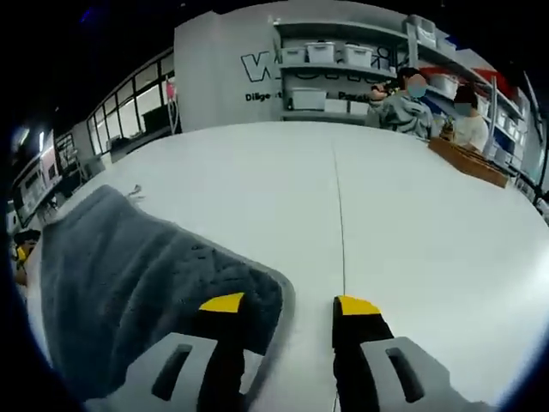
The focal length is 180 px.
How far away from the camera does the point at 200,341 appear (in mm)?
65

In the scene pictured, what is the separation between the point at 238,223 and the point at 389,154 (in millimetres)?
426

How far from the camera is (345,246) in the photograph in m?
0.167

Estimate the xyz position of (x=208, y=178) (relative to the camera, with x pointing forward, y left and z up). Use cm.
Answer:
(31.0, 14.1, 6.5)

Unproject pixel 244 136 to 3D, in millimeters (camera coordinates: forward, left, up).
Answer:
(594, 144, 279)

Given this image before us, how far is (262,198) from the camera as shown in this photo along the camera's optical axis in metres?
0.243

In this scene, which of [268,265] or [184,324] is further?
[268,265]

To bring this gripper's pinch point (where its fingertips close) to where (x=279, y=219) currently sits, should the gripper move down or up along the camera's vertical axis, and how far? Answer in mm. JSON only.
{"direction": "up", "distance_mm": 50}

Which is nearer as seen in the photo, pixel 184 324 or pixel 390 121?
pixel 184 324

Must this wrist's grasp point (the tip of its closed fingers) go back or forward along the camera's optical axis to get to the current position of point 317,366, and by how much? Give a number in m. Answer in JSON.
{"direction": "back", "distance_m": 0.044}

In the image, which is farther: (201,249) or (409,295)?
(201,249)

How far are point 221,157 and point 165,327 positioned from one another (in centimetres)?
39.1

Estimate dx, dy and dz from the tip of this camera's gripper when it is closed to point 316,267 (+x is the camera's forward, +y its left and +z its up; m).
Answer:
(0.023, -0.015, 0.010)

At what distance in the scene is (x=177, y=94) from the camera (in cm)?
202.0

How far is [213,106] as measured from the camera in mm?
2226

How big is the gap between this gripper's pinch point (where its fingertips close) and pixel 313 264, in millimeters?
31

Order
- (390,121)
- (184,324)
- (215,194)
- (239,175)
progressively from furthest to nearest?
(390,121) > (239,175) > (215,194) > (184,324)

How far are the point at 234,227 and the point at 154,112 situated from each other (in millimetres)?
4112

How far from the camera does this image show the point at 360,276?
0.454 feet

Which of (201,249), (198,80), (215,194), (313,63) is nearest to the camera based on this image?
(201,249)

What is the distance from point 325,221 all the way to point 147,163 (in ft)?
2.059

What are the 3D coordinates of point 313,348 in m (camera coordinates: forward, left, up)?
(0.094, -0.019, -0.088)

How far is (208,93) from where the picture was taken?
2.098 m

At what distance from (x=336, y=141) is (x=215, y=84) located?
100.88 inches

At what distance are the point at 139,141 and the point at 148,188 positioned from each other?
2396 mm

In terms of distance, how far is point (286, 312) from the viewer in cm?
11.6

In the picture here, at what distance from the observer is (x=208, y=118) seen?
233.8 cm
